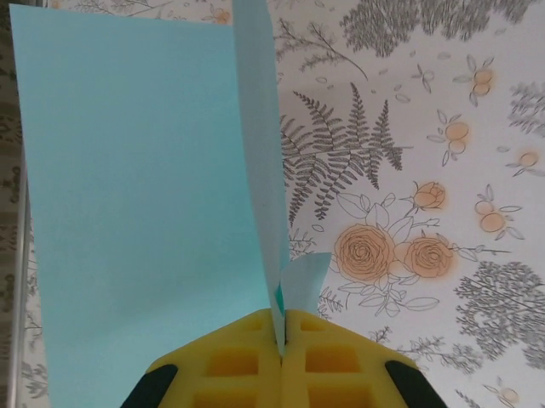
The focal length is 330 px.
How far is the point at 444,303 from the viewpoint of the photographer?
210mm

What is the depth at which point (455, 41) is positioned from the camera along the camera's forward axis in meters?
0.215

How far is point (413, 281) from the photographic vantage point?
21.7 centimetres

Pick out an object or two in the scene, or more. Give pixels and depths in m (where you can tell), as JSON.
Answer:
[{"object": "sheet", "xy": [145, 195]}, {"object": "table", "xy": [443, 170], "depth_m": 0.214}]

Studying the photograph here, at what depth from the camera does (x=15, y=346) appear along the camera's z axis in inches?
14.15

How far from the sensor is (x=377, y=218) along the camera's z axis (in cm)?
22.7

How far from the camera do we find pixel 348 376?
58 millimetres

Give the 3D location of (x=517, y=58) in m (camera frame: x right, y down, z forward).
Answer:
(0.148, -0.090, 0.201)

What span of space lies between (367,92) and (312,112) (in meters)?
0.041

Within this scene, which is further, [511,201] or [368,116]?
[368,116]

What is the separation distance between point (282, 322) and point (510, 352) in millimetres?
192

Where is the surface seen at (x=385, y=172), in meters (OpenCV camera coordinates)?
(0.075, -0.022, 0.227)

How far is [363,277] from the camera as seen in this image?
22.9 cm

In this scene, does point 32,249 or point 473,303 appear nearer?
point 473,303

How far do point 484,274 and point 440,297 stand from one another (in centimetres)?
3.0

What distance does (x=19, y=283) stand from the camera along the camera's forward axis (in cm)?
36.3

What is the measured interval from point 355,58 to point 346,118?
0.145 ft
